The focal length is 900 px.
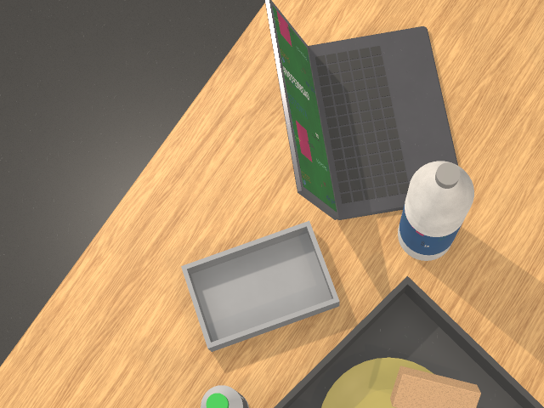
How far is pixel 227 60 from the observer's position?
154.9 cm

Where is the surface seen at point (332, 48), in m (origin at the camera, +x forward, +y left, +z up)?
(1.528, -0.103, 0.265)

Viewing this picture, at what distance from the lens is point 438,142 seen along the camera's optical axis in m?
1.468

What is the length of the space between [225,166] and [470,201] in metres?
0.454

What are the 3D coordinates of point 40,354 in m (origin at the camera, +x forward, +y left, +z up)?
(1.429, 0.368, -0.240)

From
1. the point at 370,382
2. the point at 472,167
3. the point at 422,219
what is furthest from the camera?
the point at 472,167

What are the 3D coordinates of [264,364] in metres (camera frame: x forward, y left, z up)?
(1.400, 0.011, -0.249)

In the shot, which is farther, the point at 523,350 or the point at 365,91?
the point at 365,91

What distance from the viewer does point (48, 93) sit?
2586mm

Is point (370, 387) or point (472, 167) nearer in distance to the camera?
point (370, 387)

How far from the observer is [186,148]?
1509mm

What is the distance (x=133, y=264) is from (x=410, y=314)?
0.450 metres

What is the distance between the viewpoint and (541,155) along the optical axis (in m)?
1.462

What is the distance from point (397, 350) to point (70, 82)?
1.542 meters

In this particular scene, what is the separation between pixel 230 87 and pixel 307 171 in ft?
0.942

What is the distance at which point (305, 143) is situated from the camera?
1.353 meters

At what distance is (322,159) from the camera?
1.432 meters

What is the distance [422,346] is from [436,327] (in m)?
0.037

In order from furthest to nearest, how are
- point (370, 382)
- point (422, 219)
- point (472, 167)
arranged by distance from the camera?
point (472, 167)
point (370, 382)
point (422, 219)

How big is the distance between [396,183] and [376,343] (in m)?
0.260

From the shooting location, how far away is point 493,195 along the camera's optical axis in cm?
144.9

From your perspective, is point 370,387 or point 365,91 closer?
point 370,387

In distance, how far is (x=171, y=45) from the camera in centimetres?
260.2
